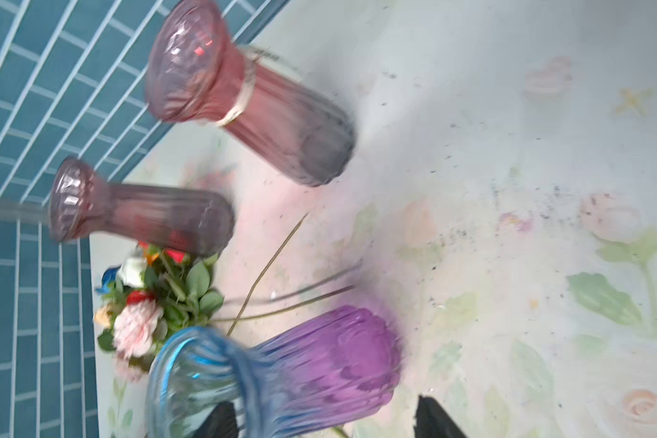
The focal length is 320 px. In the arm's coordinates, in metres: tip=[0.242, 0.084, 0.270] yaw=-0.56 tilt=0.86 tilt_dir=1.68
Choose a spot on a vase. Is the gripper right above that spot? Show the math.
Vase: at (207, 84)
Where the gripper would land: (479, 328)
Error right in the image ≈ -0.139 m
Error up in the image ≈ 0.180 m
Image right, in the arm's axes = (cos(yaw), sin(yaw)) = (cos(-0.56), sin(-0.56)) = (0.847, -0.531)
Image up, in the arm's axes = (-sin(yaw), cos(yaw)) = (0.531, 0.847)
Move = error right × image right + error up × image up = -0.139 × (0.847, -0.531) + 0.180 × (0.531, 0.847) = (-0.022, 0.226) m
New position = tip + move = (0.242, 0.084) + (-0.022, 0.226) = (0.220, 0.310) m
Distance to move = √((-0.022)² + 0.226²) = 0.227 m
Lined up (within 0.02 m)? 0.227 ≥ 0.02, so no
